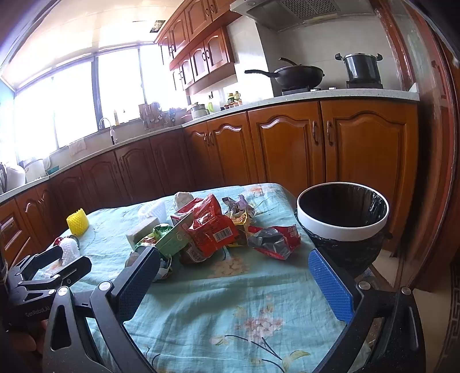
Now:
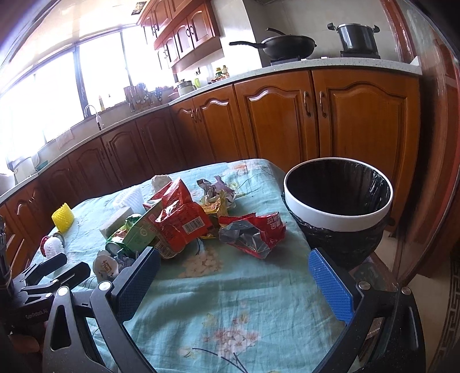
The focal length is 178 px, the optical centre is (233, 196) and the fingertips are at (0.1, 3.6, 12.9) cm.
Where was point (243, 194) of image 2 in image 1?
[260, 213]
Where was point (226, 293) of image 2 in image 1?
[254, 289]
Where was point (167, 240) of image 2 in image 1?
[198, 246]
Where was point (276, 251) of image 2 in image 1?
[293, 256]
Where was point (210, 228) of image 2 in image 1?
[236, 237]
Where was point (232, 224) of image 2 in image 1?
[260, 231]
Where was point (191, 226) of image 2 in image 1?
[221, 235]
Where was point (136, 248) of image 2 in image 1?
[169, 251]
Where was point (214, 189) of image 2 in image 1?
[238, 206]
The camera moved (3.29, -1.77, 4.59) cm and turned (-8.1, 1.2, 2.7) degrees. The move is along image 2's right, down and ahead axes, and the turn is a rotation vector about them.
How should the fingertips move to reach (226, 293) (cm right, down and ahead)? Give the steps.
In image 1: (254, 289)
Lens distortion: significant, but it mostly cancels in the depth
With the camera's turn undone = (254, 289) rotated by (8.1, -1.2, -2.7) degrees = (253, 258)
Parallax in y = 258 − 293 = -35 px
Pixels from centre = 258 − 196 = 62 px
Depth = (focal length × move down − pixels from centre × move ahead) / parallax = (178 × (-1.77) − 62 × 4.59) / (-35) = (-315.06 − 284.58) / (-35) = -599.64 / (-35) = 17.1 cm
Right of the camera ≈ -0.7 cm
Down from the camera ≈ 10.5 cm
From the fingertips = (right, down, depth) − fingertips = (-0.7, 10.5, 17.1) − (0.1, 3.6, 12.9) = (-0.8, 6.9, 4.2) cm
Would closing now pinch that exact spot? no
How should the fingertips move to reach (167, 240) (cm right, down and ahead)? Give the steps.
In image 1: (198, 246)
Lens distortion: too large to triangulate
Depth by eye ≈ 21.8 cm
Right of the camera ≈ -8.8 cm
Down from the camera ≈ 5.7 cm
From the fingertips = (right, down, depth) − fingertips = (-8.8, 5.7, 21.8) − (0.1, 3.6, 12.9) = (-8.9, 2.1, 8.9) cm
Would closing now pinch that exact spot? no
